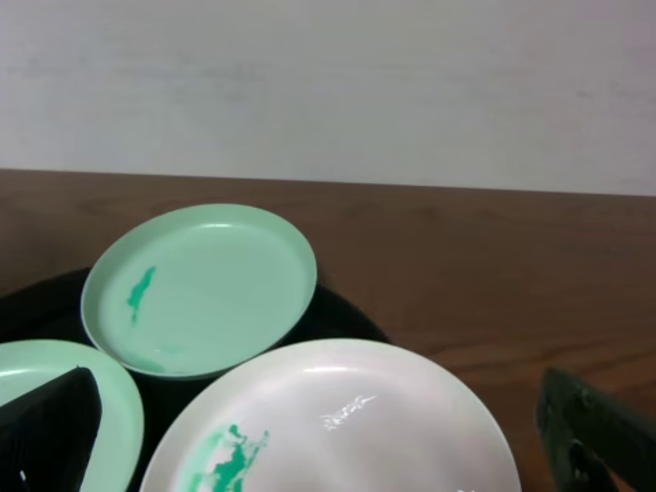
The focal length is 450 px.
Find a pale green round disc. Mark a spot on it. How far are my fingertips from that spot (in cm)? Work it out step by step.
Where the fingertips would meet: at (309, 407), depth ≈ 9.5 cm
Pale green round disc: at (200, 286), depth ≈ 37.4 cm
Ahead = object depth − fingertip depth = 37.4 − 9.5 = 27.9 cm
Right of the fingertips ≈ -9.3 cm
Down from the fingertips ≈ 0.1 cm
Distance = √(ahead² + right² + down²) = √(27.9² + (-9.3)² + 0.1²) = 29.4 cm
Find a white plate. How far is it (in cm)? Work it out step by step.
Position in the image: (339, 414)
Edge pixels: (179, 416), (491, 416)
Span in pixels = 491 − 179 = 312 px
Physical span ≈ 17.6 cm
Depth = focal length × physical span / span in pixels = 450 × 17.6 / 312 = 25.4 cm
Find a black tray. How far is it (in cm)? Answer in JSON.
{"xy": [36, 313], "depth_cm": 35.8}
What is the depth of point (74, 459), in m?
0.087
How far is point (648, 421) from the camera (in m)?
0.069
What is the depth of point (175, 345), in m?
0.328
